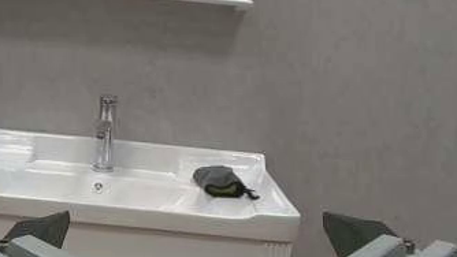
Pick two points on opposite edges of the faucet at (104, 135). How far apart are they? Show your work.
Real size ≈ 18.0 cm
Edge pixels: (102, 171), (107, 96)
Size in the image = √((107 − 102)² + (171 − 96)²) = 75 px
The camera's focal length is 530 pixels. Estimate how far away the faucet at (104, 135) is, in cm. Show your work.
Distance = focal length × real size ÷ size in the image = 530 × 18.0 ÷ 75 = 127.2 cm
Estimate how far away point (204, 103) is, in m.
1.314
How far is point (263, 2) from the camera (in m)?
1.290
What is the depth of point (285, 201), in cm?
99.5
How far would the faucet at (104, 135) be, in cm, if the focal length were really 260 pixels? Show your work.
Distance = focal length × real size ÷ size in the image = 260 × 18.0 ÷ 75 = 62.4 cm
